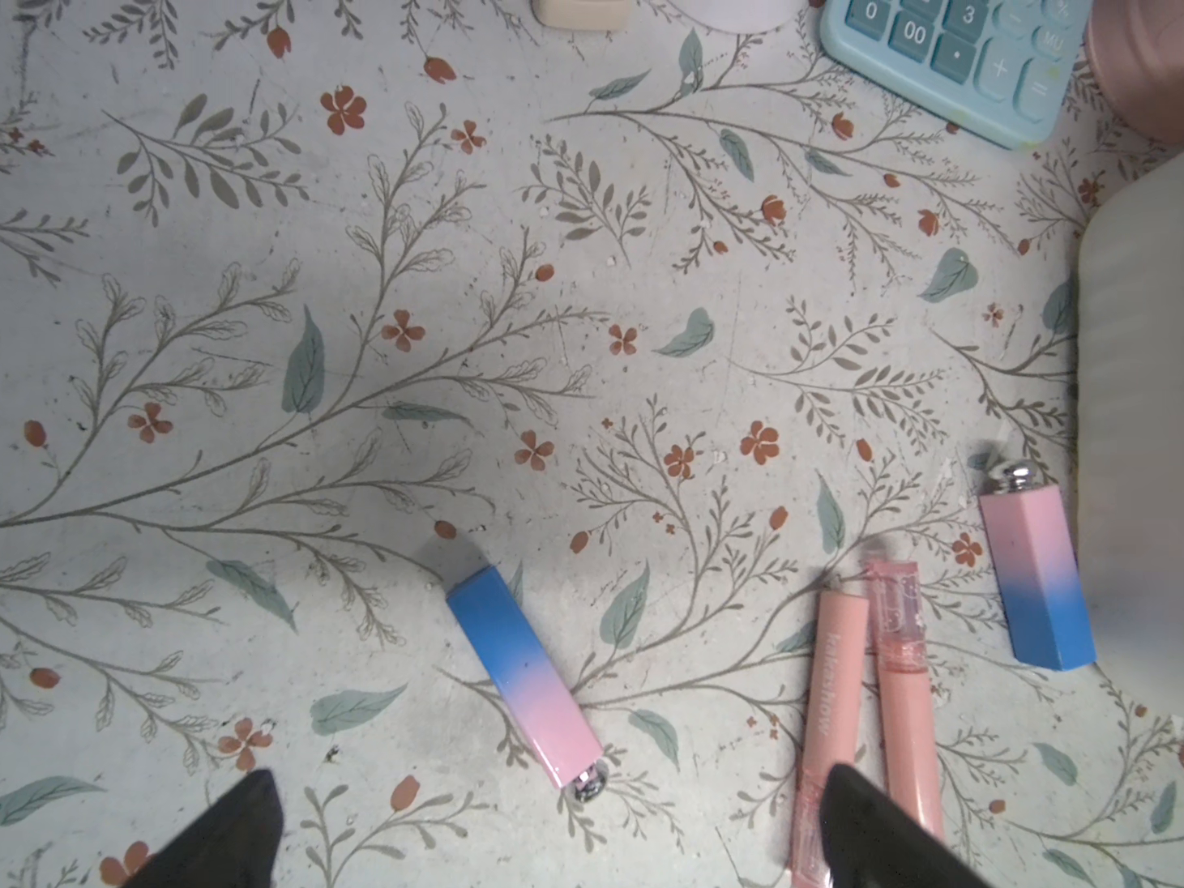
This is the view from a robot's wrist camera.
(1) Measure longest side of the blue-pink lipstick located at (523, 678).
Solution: about 8.1 centimetres
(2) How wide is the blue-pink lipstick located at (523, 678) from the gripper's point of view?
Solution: about 1.9 centimetres
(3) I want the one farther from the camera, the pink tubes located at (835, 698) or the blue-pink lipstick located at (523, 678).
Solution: the pink tubes
